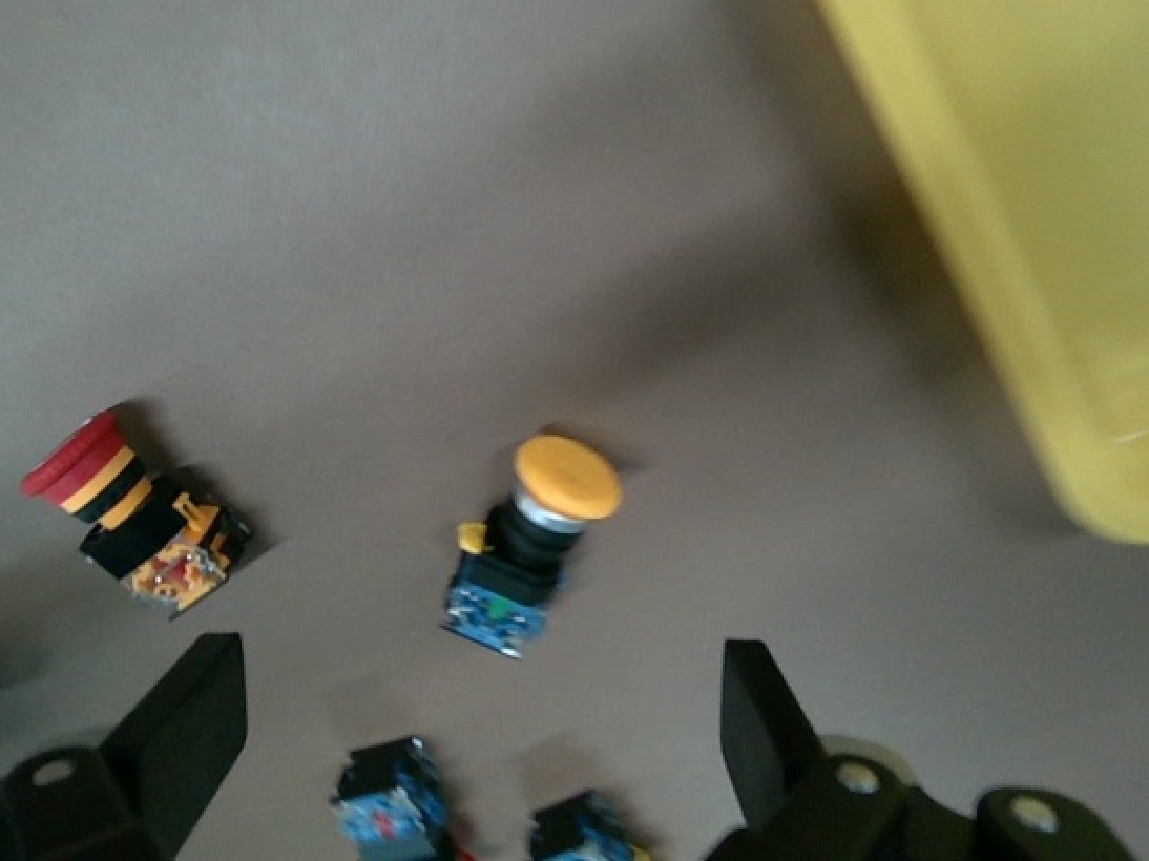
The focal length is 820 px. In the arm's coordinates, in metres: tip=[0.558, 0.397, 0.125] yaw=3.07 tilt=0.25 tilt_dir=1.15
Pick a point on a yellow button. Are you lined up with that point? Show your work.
Yellow button: at (570, 477)
Going straight down, the gripper lands at: (542, 398)
Error right in the image ≈ 0.010 m
Error up in the image ≈ -0.018 m
Image right, in the arm's axes = (cos(yaw), sin(yaw)) = (cos(3.07), sin(3.07)) = (-0.997, 0.072)
Image up, in the arm's axes = (-sin(yaw), cos(yaw)) = (-0.072, -0.997)
Move = error right × image right + error up × image up = 0.010 × (-0.997, 0.072) + (-0.018) × (-0.072, -0.997) = (-0.009, 0.019) m
Target = tip + move = (0.558, 0.397) + (-0.009, 0.019) = (0.549, 0.416) m
Distance to move = √((-0.009)² + 0.019²) = 0.021 m
Lined up (within 0.02 m)? 0.021 ≥ 0.02, so no
